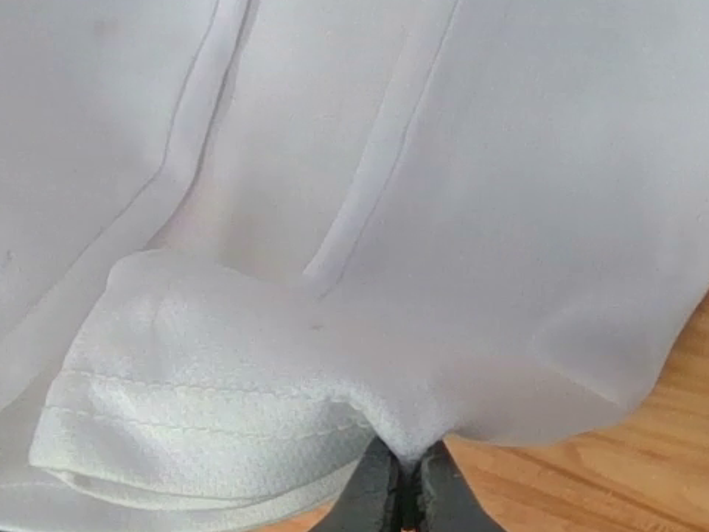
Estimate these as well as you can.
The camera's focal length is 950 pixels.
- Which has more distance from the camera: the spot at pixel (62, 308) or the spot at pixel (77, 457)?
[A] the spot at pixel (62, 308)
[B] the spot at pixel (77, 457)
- [A] the spot at pixel (62, 308)
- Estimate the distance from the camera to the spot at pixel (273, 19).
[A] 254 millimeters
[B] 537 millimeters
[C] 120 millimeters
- [A] 254 millimeters
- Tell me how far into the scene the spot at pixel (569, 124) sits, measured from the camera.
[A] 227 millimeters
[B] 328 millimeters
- [A] 227 millimeters
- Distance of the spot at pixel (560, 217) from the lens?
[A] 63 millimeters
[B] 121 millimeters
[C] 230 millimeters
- [C] 230 millimeters
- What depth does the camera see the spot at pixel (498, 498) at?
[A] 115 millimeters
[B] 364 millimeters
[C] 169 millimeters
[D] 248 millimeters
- [D] 248 millimeters
